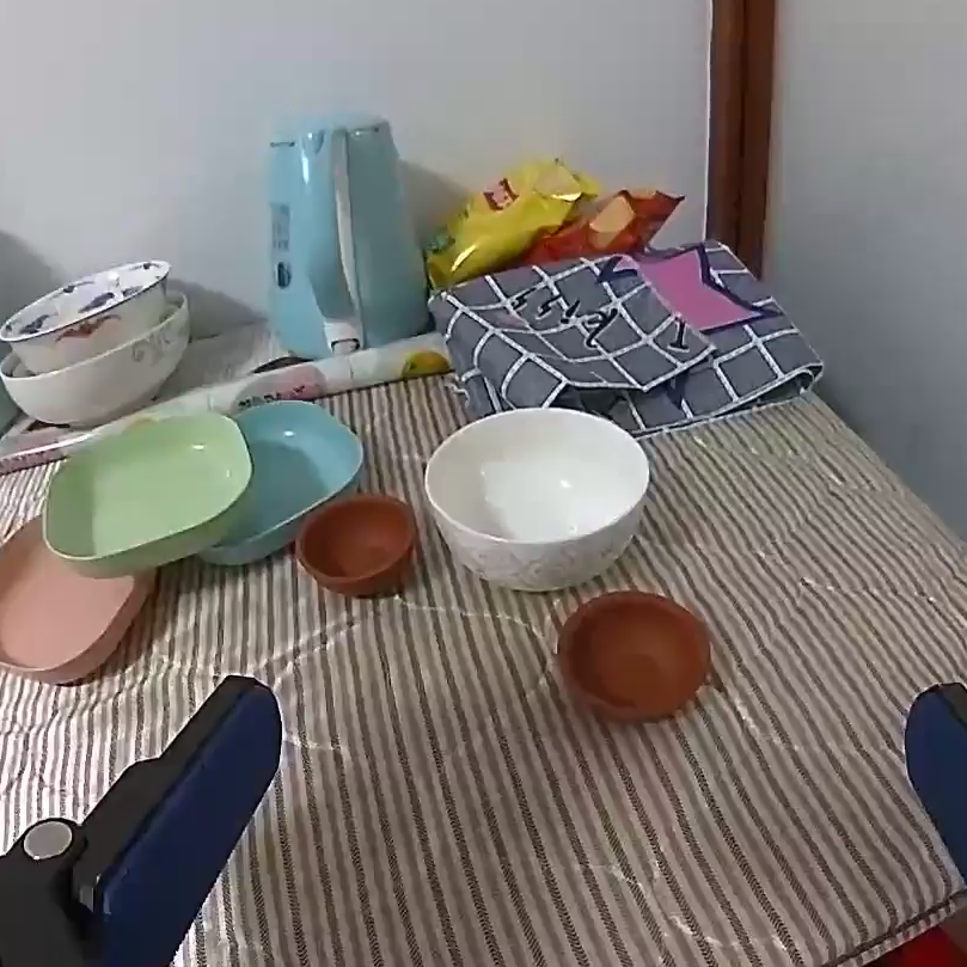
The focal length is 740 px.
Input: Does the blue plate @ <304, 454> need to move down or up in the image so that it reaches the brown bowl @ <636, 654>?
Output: Down
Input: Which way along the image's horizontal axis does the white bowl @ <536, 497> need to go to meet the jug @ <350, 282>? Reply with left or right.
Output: Left
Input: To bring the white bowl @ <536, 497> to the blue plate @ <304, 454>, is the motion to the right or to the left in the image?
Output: Left
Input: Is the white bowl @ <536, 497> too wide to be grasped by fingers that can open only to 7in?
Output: No
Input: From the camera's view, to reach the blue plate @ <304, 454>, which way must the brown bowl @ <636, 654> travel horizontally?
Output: Left
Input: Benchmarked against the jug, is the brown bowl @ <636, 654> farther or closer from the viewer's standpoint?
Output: Closer
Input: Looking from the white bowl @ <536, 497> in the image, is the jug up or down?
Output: Up
